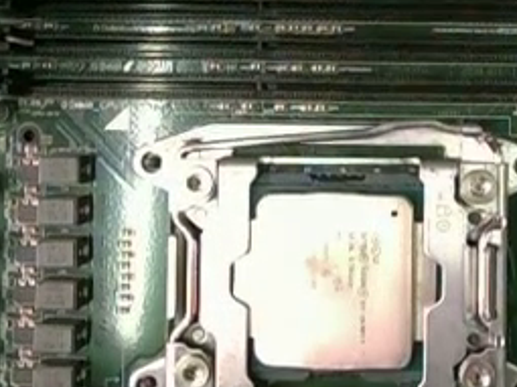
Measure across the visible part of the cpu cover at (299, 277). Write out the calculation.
Actual size ≈ 8.3 cm
Endpoints: (168, 276), (506, 279)
Size in pixels = √((506 - 168)² + (279 - 276)²) = 338 px
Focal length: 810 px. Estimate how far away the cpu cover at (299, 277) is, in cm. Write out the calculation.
Depth = focal length × actual size / size in pixels = 810 × 8.3 / 338 = 19.9 cm
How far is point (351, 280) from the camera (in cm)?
19.4
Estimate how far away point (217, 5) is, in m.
0.204
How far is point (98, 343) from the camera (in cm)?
20.2
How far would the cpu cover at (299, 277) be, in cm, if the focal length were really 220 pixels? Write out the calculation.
Depth = focal length × actual size / size in pixels = 220 × 8.3 / 338 = 5.4 cm
